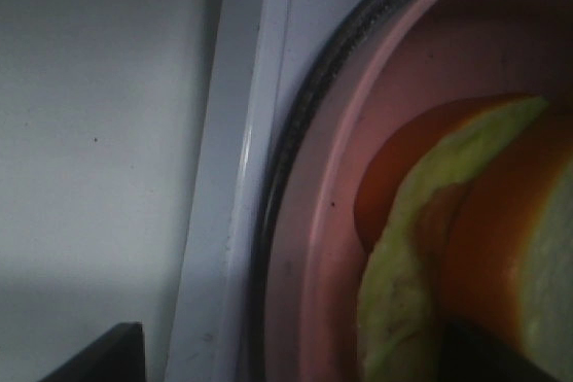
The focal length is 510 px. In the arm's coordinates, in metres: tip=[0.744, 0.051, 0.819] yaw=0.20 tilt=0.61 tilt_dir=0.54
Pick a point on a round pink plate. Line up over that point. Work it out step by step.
Round pink plate: pixel (314, 308)
Where the gripper would land: (294, 358)
Gap right in the image: about -0.002 m
Gap up in the image: about 0.016 m
Image right, in the arm's axes = (cos(yaw), sin(yaw)) = (cos(0.20), sin(0.20)) = (0.980, 0.199)
Image up, in the arm's axes = (-sin(yaw), cos(yaw)) = (-0.199, 0.980)
Move = gap right * image right + gap up * image up = -0.002 * (0.980, 0.199) + 0.016 * (-0.199, 0.980) = (-0.005, 0.015) m
Target = tip + move = (0.744, 0.051) + (-0.005, 0.015) = (0.739, 0.066) m
Length of the move = sqrt((-0.005)^2 + 0.015^2) = 0.016 m
Lined up to begin with (within 0.02 m)? 0.016 < 0.02, so yes
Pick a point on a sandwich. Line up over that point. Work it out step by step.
Sandwich: pixel (478, 246)
Where the gripper would land: (294, 358)
Gap right in the image: about 0.047 m
Gap up in the image: about 0.024 m
Image right, in the arm's axes = (cos(yaw), sin(yaw)) = (cos(0.20), sin(0.20)) = (0.980, 0.199)
Image up, in the arm's axes = (-sin(yaw), cos(yaw)) = (-0.199, 0.980)
Move = gap right * image right + gap up * image up = 0.047 * (0.980, 0.199) + 0.024 * (-0.199, 0.980) = (0.041, 0.033) m
Target = tip + move = (0.744, 0.051) + (0.041, 0.033) = (0.785, 0.084) m
Length of the move = sqrt(0.041^2 + 0.033^2) = 0.053 m
Lined up to begin with (within 0.02 m)? 0.053 >= 0.02, so no
